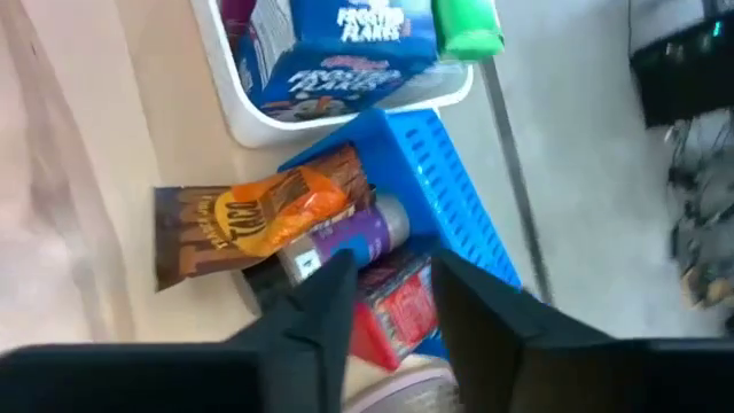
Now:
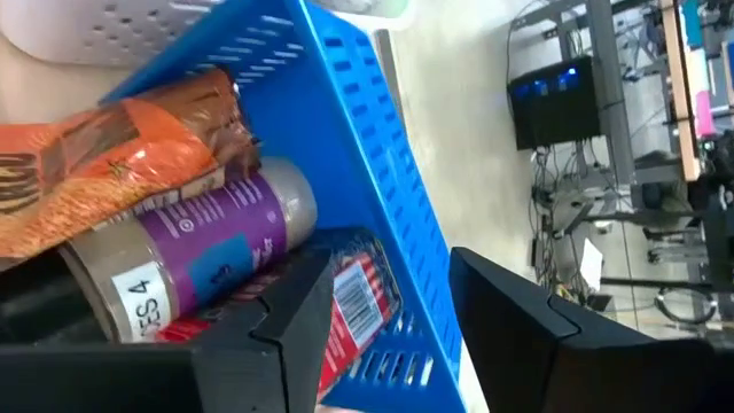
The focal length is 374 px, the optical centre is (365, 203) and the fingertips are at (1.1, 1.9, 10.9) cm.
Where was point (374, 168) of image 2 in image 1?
[440, 203]
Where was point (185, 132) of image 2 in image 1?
[332, 186]
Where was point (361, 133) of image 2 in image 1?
[430, 184]
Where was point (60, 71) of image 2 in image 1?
[262, 151]
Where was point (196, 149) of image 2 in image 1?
[339, 195]
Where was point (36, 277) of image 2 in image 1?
[267, 265]
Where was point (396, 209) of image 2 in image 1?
[457, 227]
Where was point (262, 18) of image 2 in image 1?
[375, 127]
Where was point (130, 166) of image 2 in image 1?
[305, 208]
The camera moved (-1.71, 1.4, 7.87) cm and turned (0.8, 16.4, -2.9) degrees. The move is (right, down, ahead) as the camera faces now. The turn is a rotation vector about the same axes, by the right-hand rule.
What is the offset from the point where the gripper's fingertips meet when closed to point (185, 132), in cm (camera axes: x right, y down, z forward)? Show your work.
Match in image 1: (332, 186)
Lens distortion: small
With the camera's turn undone = (332, 186) rotated by (-0.8, -16.4, 2.9) degrees = (219, 186)
Disparity in y = 186 - 132 = 54 px
Pixels from centre = 186 - 203 = -17 px
Depth = (focal length * move down - pixels from centre * move ahead) / disparity = (374 * 1.4 - (-17) * 7.87) / 54 = (523.6 - (-133.79)) / 54 = 657.39 / 54 = 12.2 cm
Right of the camera = (x - centre x) * depth / focal length = (185 - 365) * 12.2 / 374 = -5.9 cm
Down from the camera = (y - centre y) * depth / focal length = (132 - 203) * 12.2 / 374 = -2.3 cm
Offset = (right, down, depth) - fingertips = (-5.9, -2.3, 12.2) - (1.1, 1.9, 10.9) = (-7.0, -4.2, 1.3) cm
If I closed now, would that point be between the fingertips? no
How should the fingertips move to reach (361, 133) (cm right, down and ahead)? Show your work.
Match in image 1: (430, 184)
Lens distortion: small
With the camera's turn undone = (430, 184) rotated by (-0.8, -16.4, 2.9) degrees = (323, 190)
Disparity in y = 190 - 133 = 57 px
Pixels from centre = 190 - 203 = -13 px
Depth = (focal length * move down - pixels from centre * move ahead) / disparity = (374 * 1.4 - (-13) * 7.87) / 57 = (523.6 - (-102.31)) / 57 = 625.91 / 57 = 11.0 cm
Right of the camera = (x - centre x) * depth / focal length = (361 - 365) * 11.0 / 374 = -0.1 cm
Down from the camera = (y - centre y) * depth / focal length = (133 - 203) * 11.0 / 374 = -2.1 cm
Offset = (right, down, depth) - fingertips = (-0.1, -2.1, 11.0) - (1.1, 1.9, 10.9) = (-1.2, -4.0, 0.1) cm
If I closed now, would that point be between the fingertips? no
